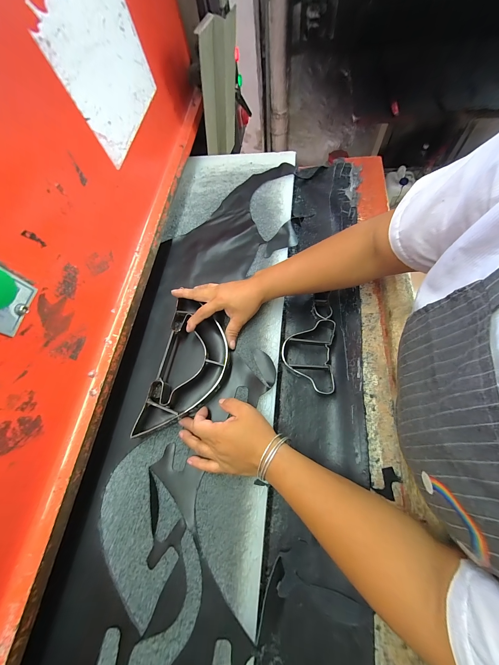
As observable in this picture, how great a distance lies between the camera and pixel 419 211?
279 millimetres

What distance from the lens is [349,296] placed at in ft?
1.515

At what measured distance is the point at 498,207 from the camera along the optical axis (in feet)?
0.607

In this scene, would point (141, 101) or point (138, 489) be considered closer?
point (138, 489)

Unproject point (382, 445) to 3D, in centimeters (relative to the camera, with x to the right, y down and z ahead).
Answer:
(20.2, 17.2, 36.5)

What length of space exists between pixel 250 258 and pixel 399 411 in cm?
38.4

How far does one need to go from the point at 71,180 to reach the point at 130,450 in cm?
39.8

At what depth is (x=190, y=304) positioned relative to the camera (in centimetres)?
46.2

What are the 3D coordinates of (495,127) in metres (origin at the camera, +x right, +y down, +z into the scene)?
(1.430, -1.187, 1.388)

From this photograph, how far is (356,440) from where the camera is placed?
1.211 ft

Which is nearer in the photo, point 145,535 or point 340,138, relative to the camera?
point 145,535

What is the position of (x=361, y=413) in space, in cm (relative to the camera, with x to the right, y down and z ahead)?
(17.8, 12.8, 37.9)

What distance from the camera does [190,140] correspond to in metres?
0.587

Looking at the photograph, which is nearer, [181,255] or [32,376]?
[32,376]

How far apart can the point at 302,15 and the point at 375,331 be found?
1632mm

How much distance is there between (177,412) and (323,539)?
0.803 feet

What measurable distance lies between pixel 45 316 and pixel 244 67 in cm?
157.1

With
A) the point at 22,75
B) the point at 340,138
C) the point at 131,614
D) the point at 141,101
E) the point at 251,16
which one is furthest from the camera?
the point at 340,138

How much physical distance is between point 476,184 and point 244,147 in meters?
1.776

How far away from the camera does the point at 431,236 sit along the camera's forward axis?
26.9 cm

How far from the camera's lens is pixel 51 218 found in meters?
0.292

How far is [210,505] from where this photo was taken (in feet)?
1.133

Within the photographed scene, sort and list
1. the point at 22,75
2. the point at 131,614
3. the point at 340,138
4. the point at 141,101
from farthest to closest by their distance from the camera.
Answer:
the point at 340,138 > the point at 141,101 > the point at 131,614 > the point at 22,75
